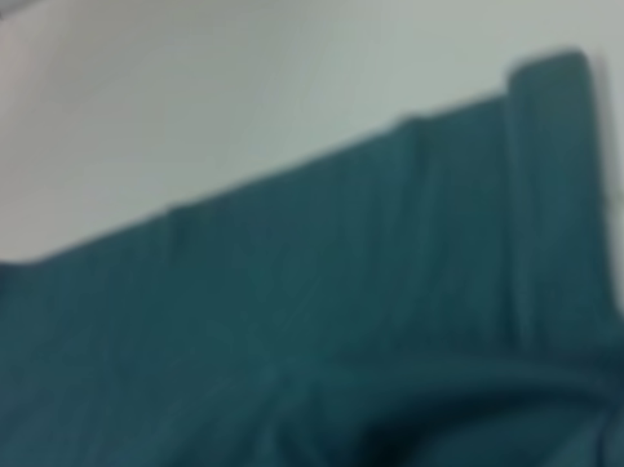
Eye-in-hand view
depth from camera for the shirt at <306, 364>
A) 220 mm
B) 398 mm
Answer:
B
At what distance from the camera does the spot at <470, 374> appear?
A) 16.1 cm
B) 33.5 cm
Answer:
B
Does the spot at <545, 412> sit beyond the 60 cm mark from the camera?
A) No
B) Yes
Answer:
A
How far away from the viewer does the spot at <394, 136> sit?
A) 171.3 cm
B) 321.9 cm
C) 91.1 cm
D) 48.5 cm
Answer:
D
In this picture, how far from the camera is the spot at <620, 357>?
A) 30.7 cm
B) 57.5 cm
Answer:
A
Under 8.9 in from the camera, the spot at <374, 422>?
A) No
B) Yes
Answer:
A
